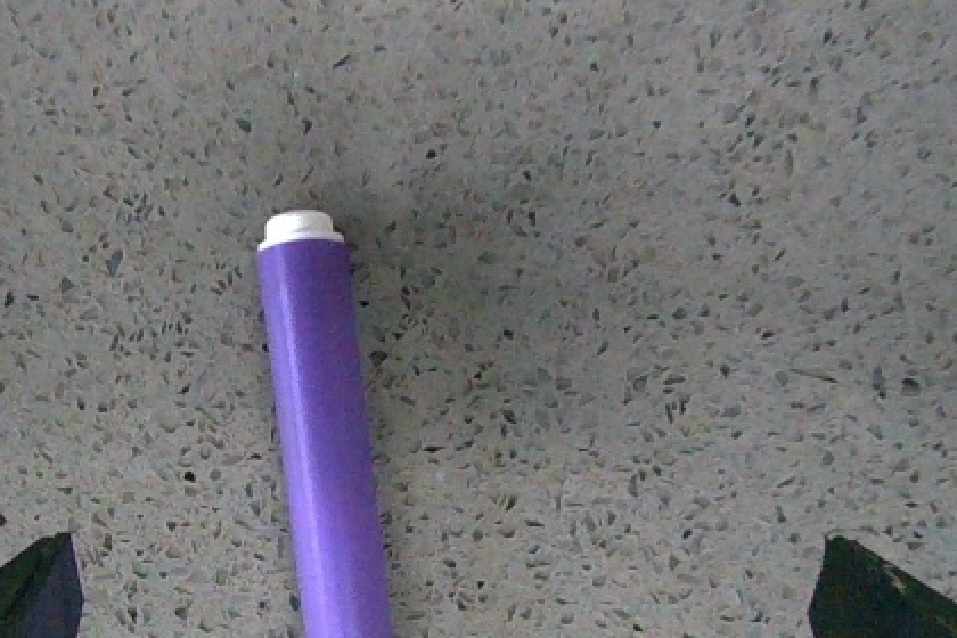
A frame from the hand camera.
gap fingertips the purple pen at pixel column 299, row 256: 0.07 metres
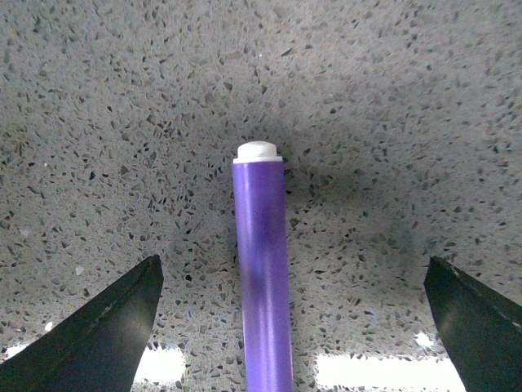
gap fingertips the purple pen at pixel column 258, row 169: 0.03 metres
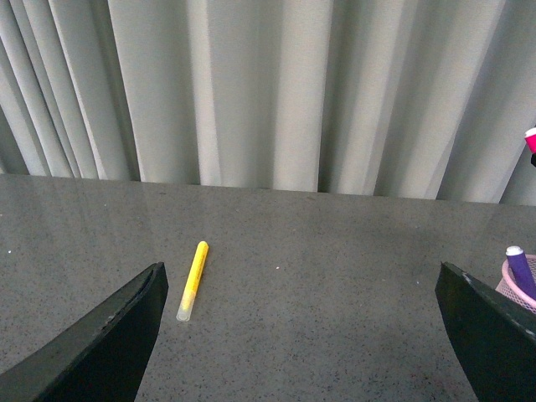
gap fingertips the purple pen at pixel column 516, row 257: 0.34 metres
